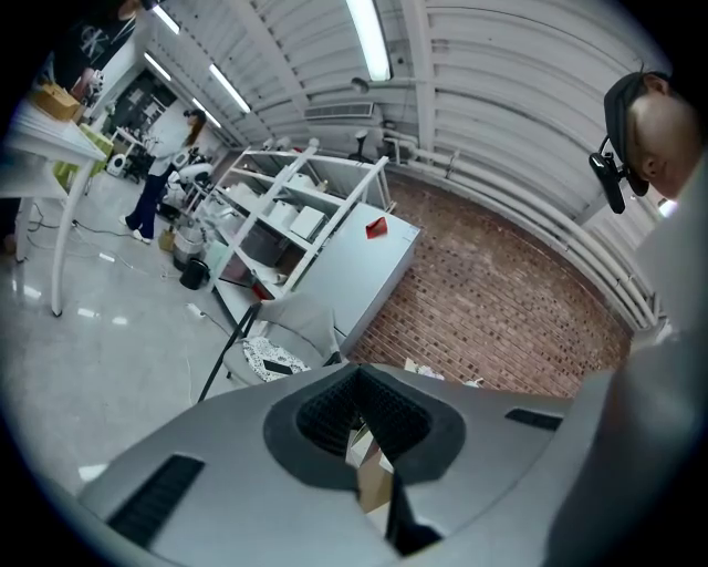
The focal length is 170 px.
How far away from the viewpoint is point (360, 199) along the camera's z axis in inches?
54.67

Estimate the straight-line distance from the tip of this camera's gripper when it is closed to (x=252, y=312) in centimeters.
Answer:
80.7

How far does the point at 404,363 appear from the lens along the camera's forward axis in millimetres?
1442

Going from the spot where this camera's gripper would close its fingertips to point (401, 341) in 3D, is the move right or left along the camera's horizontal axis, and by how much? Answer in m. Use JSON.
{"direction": "right", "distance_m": 0.420}

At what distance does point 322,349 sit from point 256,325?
0.66 metres

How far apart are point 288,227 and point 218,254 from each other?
894mm

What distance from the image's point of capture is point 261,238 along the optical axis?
59.86 inches

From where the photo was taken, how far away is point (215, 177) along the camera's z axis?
12.570 ft

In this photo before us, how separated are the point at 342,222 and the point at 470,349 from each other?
1602 millimetres

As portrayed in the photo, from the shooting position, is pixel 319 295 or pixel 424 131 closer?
pixel 319 295

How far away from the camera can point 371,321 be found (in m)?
1.55

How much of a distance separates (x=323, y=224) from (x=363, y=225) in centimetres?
37.8

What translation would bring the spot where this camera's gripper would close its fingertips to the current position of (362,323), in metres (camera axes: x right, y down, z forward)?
(0.038, 0.268, 1.092)

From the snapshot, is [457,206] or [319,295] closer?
[319,295]

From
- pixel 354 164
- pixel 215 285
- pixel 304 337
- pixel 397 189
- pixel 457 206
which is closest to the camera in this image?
pixel 304 337

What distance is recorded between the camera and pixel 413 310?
5.105ft

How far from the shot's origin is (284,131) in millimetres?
2752

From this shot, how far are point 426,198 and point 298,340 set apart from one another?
202.8cm

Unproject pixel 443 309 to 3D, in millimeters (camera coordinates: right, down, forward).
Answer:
(829, 280, 1477)

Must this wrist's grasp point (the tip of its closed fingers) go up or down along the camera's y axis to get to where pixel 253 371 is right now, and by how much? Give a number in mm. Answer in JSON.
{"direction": "down", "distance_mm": 323}

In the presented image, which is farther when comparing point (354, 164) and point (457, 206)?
point (457, 206)

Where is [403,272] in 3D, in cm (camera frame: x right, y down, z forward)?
(42.8, -6.6, 148.3)

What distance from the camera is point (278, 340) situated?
1154 mm

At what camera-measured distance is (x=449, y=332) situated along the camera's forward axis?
1.40 m

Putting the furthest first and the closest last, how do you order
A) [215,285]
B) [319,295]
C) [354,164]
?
[215,285]
[354,164]
[319,295]

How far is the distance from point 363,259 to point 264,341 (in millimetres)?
794

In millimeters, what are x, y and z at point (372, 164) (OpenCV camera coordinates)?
(144, -1033, 1314)
